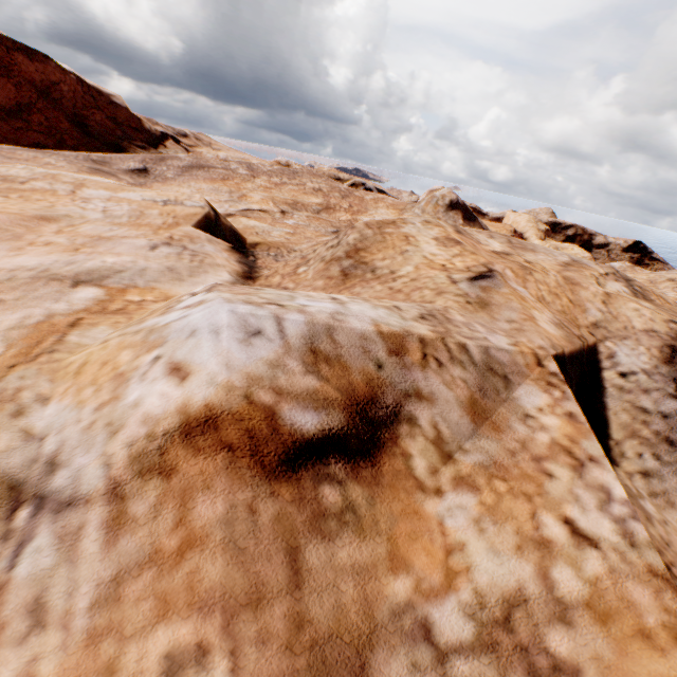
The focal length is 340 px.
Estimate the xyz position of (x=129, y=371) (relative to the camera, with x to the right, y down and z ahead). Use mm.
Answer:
(-1878, 300, 3043)

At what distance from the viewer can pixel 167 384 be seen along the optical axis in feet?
9.17

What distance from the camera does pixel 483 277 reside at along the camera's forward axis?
5.91 m

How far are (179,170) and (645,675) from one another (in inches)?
875

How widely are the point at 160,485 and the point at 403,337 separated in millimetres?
2574

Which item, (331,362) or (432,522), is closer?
(432,522)

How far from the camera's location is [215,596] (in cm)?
193

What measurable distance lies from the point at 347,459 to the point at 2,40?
3512 cm

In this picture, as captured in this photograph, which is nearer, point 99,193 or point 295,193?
point 99,193

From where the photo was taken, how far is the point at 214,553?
6.72 feet

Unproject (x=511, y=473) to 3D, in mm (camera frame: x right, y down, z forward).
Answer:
(1578, 1230, 3088)

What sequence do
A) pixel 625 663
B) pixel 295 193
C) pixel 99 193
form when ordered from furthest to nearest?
1. pixel 295 193
2. pixel 99 193
3. pixel 625 663

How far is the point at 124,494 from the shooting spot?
2.35 metres

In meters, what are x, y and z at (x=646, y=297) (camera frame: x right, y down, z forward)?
(6.65, -0.88, 7.30)

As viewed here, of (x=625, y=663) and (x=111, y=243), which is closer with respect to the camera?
(x=625, y=663)

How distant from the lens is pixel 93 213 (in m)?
7.77

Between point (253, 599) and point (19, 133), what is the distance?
108ft

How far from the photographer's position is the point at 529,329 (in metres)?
4.75

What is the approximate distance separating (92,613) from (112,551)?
0.30 metres

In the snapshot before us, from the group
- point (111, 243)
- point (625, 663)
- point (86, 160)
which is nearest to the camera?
point (625, 663)

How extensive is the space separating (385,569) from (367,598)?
23cm

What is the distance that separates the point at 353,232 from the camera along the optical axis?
7.40 meters

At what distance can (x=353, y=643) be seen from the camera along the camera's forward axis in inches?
80.5
